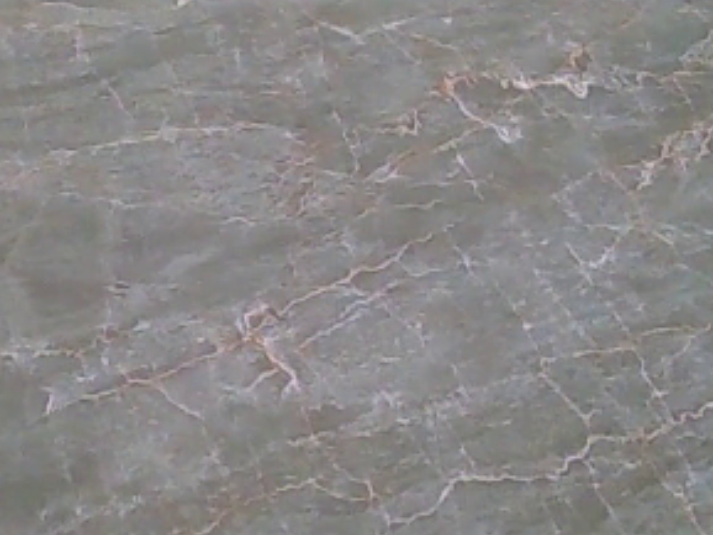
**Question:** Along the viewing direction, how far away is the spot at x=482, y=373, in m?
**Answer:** 0.197 metres

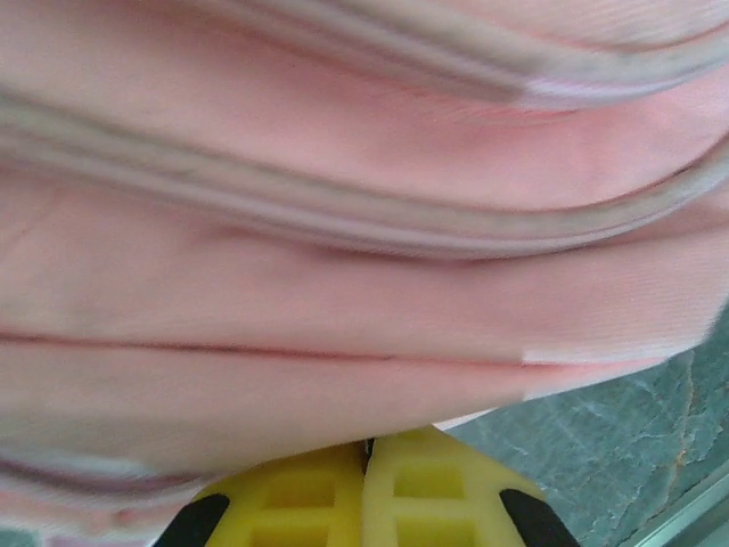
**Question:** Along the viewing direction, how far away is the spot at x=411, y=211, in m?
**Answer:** 0.072 metres

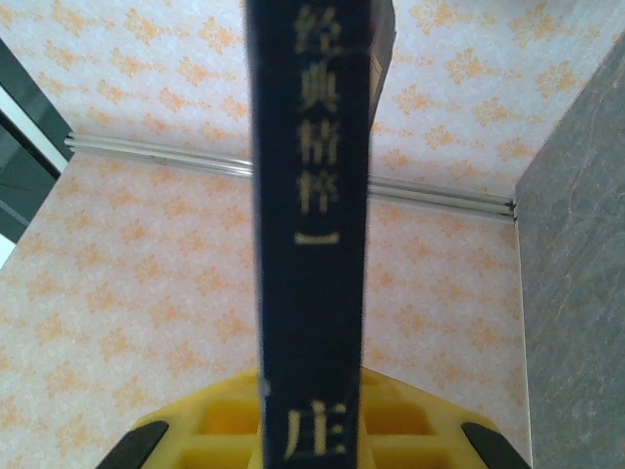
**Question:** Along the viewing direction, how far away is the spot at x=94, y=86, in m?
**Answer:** 0.738 metres

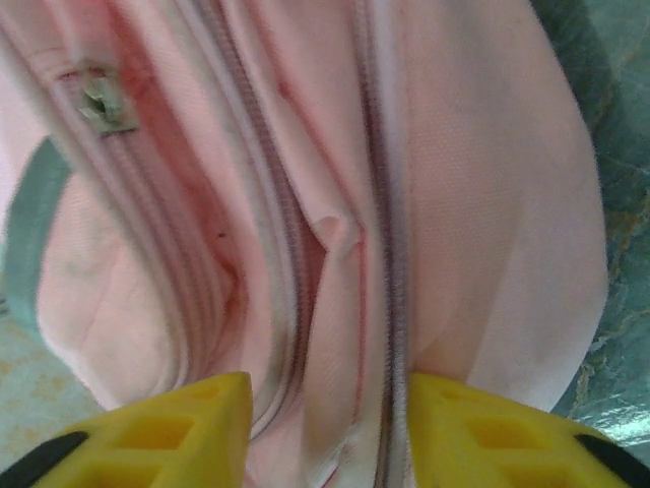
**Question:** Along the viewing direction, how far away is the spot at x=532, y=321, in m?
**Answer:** 0.088 metres

